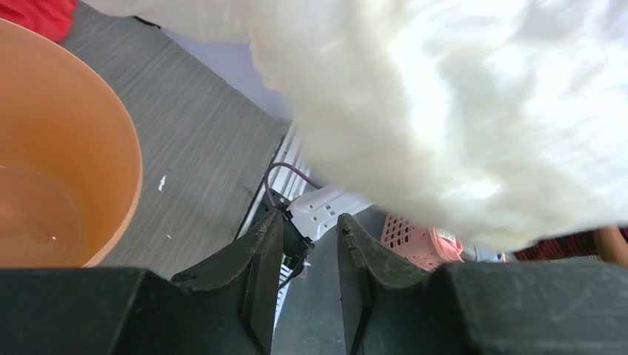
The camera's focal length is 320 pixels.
How far back from the lens is the point at 244,155? A rough figure will do. Roughly 26in.
From the camera's point of view, which is nearer: the point at 29,322 or the point at 390,273? The point at 29,322.
How far away does the point at 86,56 sit from the point where this was shot? A rough figure will do. Roughly 21in.
Say how far the point at 29,322 is from the point at 296,220. A rough figure will do. Roughly 17in.
For the log: distance between the point at 86,56 and the point at 201,174? A rough figure will do. Roughly 11in.
